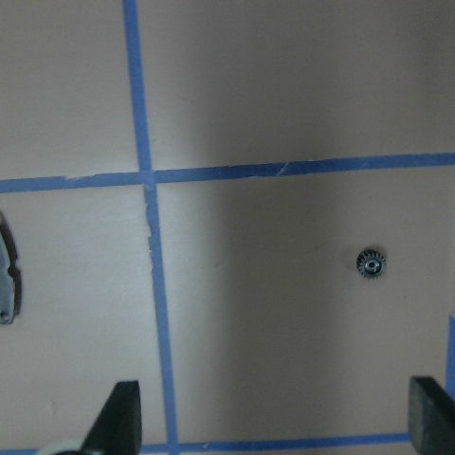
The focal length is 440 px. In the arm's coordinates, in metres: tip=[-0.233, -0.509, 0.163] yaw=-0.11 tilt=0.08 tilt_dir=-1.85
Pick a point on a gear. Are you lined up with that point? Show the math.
Gear: at (371, 261)
Spot straight below the gripper: (258, 254)
Gap right in the image ≈ 0.088 m
Gap up in the image ≈ -0.005 m
Image right, in the arm's axes = (cos(yaw), sin(yaw)) = (cos(-0.11), sin(-0.11)) = (0.994, -0.110)
Image up, in the arm's axes = (-sin(yaw), cos(yaw)) = (0.110, 0.994)
Move = gap right × image right + gap up × image up = 0.088 × (0.994, -0.110) + (-0.005) × (0.110, 0.994) = (0.087, -0.015) m
New position = tip + move = (-0.233, -0.509) + (0.087, -0.015) = (-0.146, -0.524) m
Distance to move = √(0.087² + (-0.015)²) = 0.088 m
Lined up (within 0.02 m)? 0.088 ≥ 0.02, so no
